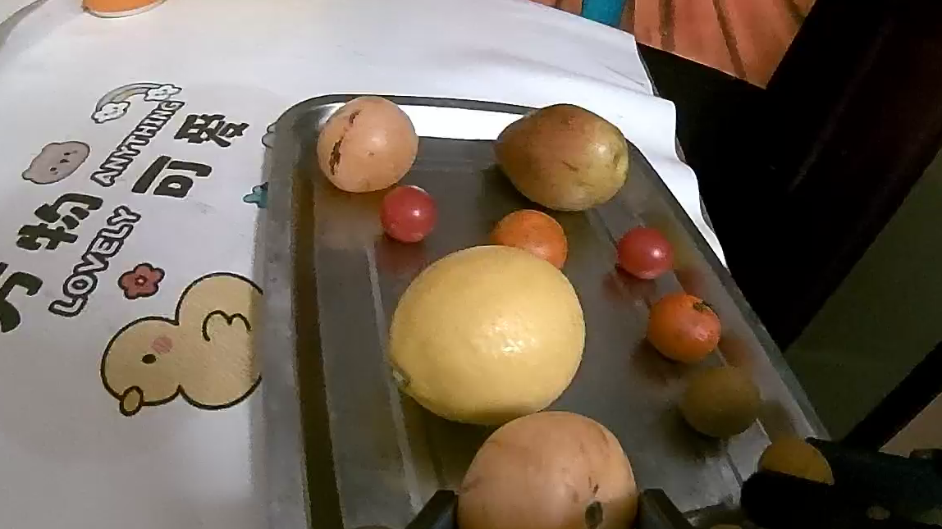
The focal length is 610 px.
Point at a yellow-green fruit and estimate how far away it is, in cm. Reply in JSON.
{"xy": [722, 401], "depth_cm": 22.1}
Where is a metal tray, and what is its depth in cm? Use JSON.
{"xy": [335, 282], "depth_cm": 22.7}
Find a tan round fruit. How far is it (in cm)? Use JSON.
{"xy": [549, 493], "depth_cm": 13.4}
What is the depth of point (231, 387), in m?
0.182
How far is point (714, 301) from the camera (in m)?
0.280
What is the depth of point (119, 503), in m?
0.142
